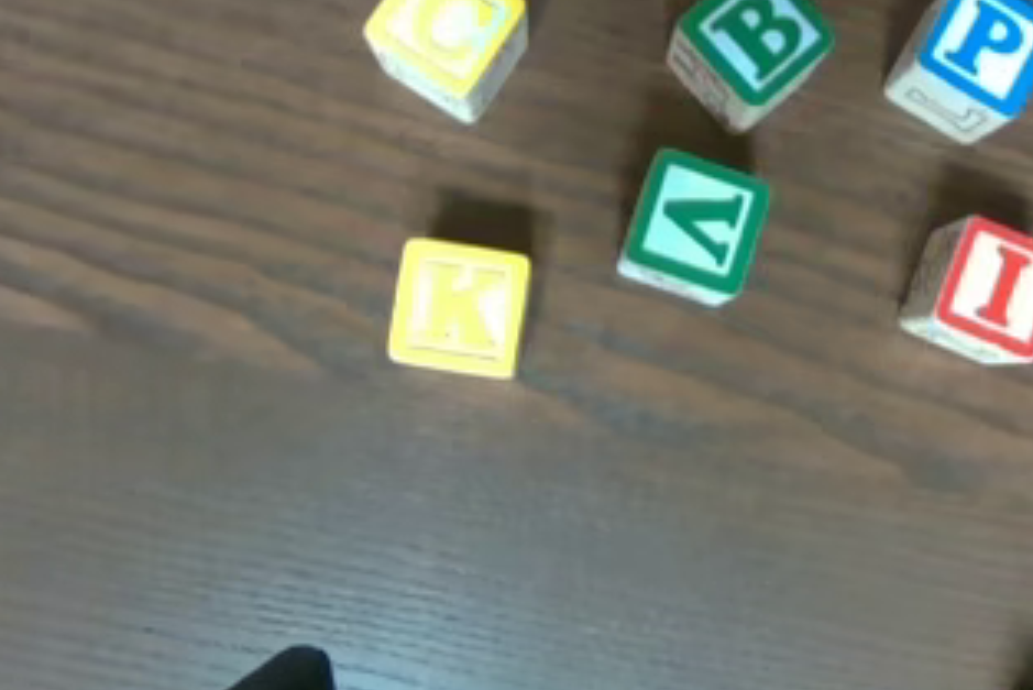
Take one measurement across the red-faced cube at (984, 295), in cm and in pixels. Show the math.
Real span ≈ 3.4 cm
Edges: (961, 355), (1010, 232)
Span in the image = √((1010 - 961)² + (355 - 232)²) = 132 px
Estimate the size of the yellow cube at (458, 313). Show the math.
Real span ≈ 3.1 cm
Edges: (450, 371), (468, 244)
Span in the image = √((468 - 450)² + (371 - 244)²) = 128 px
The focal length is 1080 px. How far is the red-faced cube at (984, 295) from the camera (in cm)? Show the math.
Distance from the camera = focal length × real span / span in the image = 1080 × 3.4 / 132 = 27.8 cm
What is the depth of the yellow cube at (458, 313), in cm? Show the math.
Distance from the camera = focal length × real span / span in the image = 1080 × 3.1 / 128 = 26.2 cm
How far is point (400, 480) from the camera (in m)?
0.28
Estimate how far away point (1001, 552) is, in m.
0.30
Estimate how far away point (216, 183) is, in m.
0.28
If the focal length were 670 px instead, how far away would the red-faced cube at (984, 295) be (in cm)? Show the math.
Distance from the camera = focal length × real span / span in the image = 670 × 3.4 / 132 = 17.3 cm
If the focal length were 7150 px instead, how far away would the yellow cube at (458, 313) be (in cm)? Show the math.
Distance from the camera = focal length × real span / span in the image = 7150 × 3.1 / 128 = 173.2 cm
